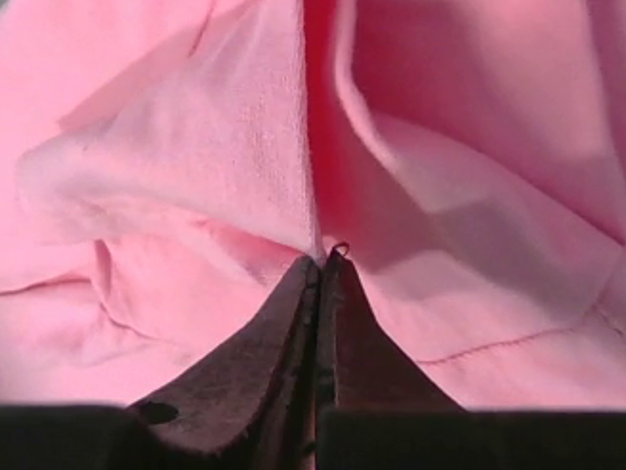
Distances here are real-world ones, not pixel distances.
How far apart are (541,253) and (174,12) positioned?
11.7cm

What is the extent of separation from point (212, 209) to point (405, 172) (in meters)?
0.052

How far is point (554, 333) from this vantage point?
0.460 ft

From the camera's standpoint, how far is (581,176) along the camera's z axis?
0.419 feet

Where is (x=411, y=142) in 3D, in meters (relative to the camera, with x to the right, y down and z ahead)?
(0.018, -0.017, 0.135)

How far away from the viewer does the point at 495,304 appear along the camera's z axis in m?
0.144

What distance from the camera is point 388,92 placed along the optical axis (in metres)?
0.143

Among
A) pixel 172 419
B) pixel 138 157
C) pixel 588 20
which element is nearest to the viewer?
pixel 172 419

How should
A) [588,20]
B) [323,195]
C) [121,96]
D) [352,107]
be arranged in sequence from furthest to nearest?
[121,96]
[323,195]
[352,107]
[588,20]

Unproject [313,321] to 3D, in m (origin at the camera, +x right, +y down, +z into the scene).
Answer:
(0.000, 0.012, 0.109)

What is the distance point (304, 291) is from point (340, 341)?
2.3 centimetres

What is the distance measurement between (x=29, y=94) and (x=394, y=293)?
18.5cm

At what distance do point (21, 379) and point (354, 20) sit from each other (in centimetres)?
43.0

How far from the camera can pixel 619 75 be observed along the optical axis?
0.395ft

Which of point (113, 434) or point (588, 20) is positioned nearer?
point (113, 434)

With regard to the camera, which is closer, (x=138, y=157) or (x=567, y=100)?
(x=567, y=100)

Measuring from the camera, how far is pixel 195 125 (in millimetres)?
164

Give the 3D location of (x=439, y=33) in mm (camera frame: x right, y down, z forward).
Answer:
(23, -36, 130)

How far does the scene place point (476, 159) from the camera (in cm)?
13.3

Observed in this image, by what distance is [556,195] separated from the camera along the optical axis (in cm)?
13.2

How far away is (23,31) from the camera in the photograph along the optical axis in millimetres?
261

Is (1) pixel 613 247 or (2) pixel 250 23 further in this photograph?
(2) pixel 250 23

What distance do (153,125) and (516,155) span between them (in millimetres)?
87
